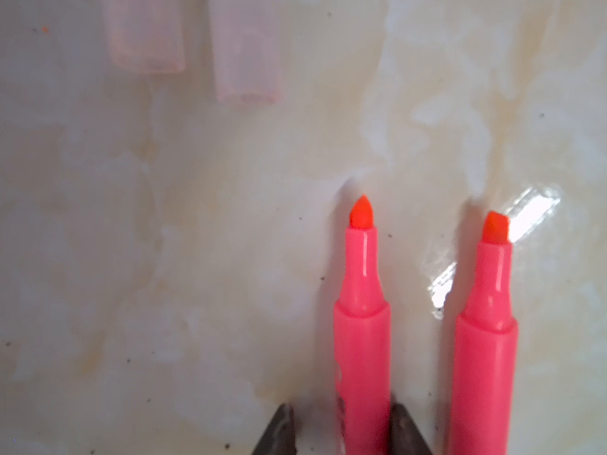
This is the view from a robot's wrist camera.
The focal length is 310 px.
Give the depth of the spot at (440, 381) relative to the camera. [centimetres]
8.8 centimetres

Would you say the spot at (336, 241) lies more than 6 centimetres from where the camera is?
yes

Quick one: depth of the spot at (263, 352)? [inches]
3.7 inches

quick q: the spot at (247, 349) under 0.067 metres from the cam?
no

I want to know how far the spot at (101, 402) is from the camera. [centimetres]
10.5 centimetres

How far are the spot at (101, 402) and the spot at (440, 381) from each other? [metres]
0.105 metres

